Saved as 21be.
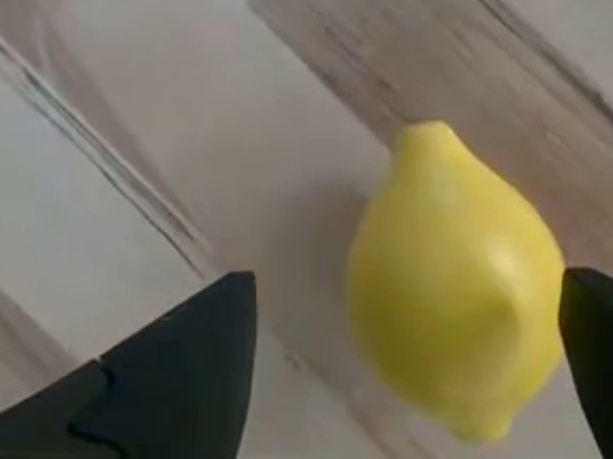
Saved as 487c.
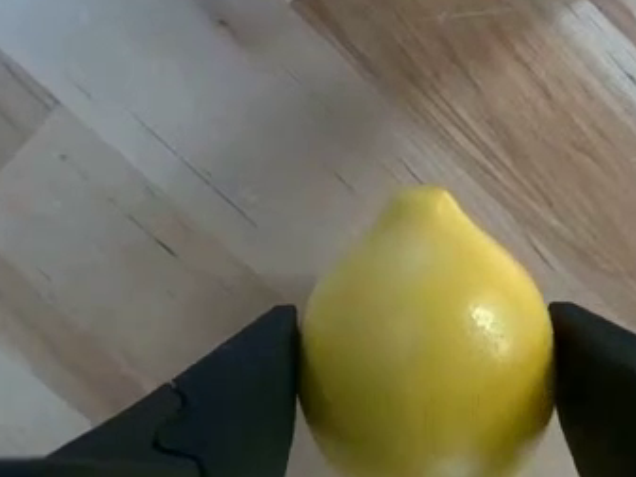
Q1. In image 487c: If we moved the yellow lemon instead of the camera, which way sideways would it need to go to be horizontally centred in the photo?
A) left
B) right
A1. A) left

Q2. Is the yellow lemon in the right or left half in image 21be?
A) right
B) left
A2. A) right

